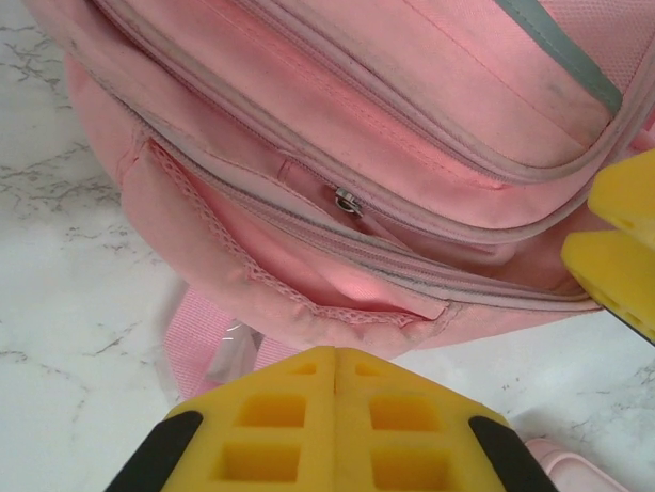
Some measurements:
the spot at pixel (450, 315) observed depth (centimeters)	16.5
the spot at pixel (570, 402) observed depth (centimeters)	25.4
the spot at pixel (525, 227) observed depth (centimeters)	17.6
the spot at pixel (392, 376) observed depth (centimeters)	7.7
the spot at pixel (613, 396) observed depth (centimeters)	26.2
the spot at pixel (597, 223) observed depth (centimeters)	19.6
